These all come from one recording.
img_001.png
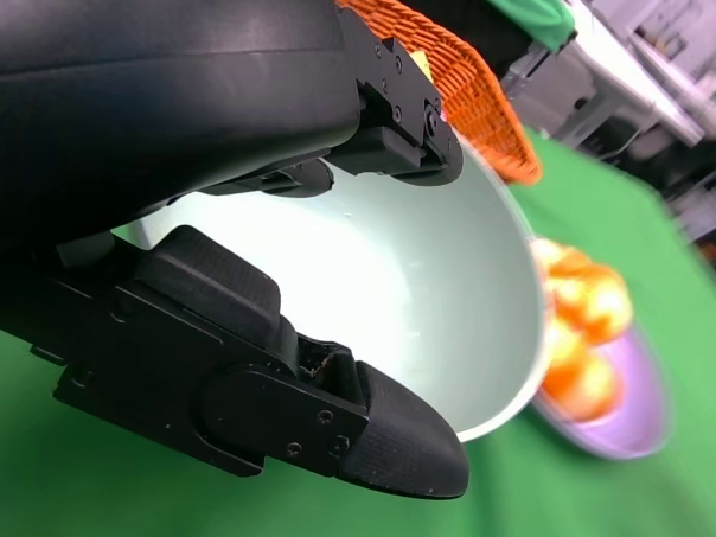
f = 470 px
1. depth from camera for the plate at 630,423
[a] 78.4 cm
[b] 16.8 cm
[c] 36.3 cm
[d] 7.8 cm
c
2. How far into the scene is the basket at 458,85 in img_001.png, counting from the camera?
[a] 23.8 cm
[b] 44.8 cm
b
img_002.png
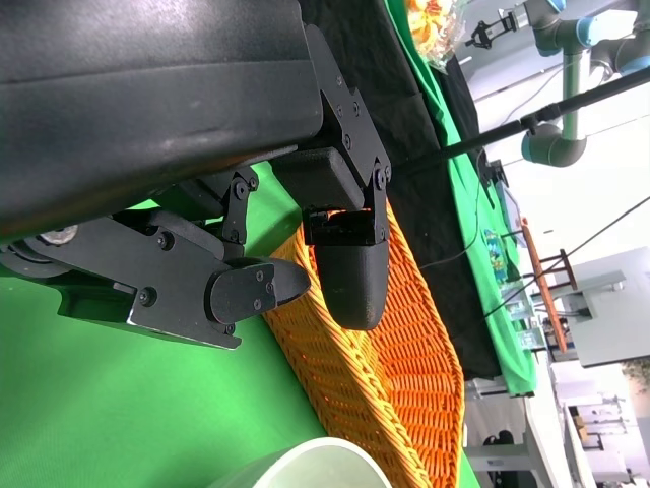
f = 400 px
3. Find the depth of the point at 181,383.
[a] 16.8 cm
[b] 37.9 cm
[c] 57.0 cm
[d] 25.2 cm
d
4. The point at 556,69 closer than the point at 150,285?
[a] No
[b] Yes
a
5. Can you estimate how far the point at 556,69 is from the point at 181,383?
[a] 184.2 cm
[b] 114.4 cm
a
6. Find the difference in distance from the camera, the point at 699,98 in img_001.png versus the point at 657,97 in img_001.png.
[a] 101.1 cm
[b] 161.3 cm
a
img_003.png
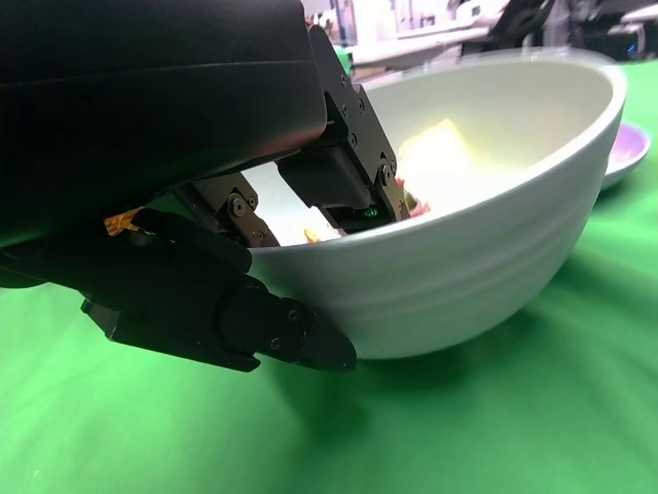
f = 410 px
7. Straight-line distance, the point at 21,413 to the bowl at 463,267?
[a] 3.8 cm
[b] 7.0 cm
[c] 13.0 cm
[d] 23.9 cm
d
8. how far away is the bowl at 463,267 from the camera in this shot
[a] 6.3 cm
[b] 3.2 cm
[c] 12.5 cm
c
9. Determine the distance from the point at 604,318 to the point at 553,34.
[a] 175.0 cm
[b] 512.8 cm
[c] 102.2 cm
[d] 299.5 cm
d
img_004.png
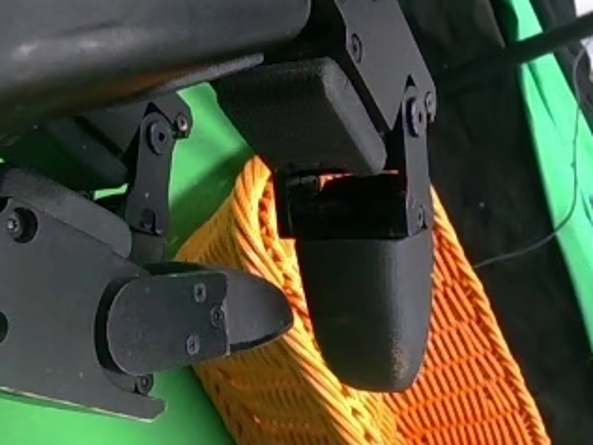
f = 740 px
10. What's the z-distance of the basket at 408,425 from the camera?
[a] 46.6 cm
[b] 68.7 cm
a
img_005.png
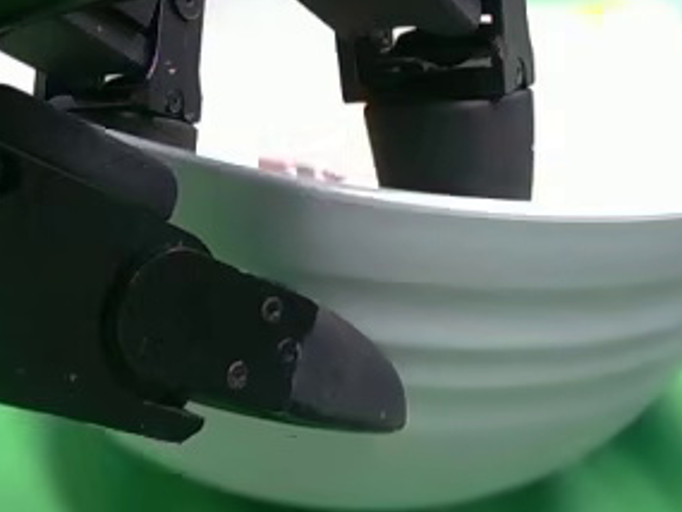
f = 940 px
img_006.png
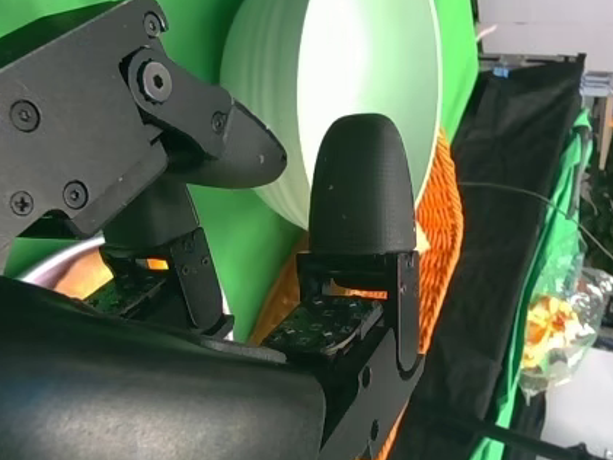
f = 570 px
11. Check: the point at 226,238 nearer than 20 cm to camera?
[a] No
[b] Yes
a
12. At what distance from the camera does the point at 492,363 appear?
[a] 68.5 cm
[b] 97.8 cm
b
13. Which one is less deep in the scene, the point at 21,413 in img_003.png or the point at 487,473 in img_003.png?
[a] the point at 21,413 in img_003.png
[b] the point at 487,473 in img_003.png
b
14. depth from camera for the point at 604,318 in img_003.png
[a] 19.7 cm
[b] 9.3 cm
a
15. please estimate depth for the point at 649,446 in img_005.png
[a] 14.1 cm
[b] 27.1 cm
b
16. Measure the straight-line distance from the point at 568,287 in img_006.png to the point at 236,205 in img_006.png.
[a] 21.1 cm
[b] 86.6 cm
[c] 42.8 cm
b
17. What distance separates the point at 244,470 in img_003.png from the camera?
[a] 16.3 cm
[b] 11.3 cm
a
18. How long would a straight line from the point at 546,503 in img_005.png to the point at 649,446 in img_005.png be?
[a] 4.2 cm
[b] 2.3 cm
a
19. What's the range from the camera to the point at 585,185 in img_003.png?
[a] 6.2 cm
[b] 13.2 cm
b
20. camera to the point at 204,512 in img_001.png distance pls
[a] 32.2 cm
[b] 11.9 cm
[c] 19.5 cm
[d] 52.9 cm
c
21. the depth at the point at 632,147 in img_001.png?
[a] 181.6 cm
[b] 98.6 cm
a
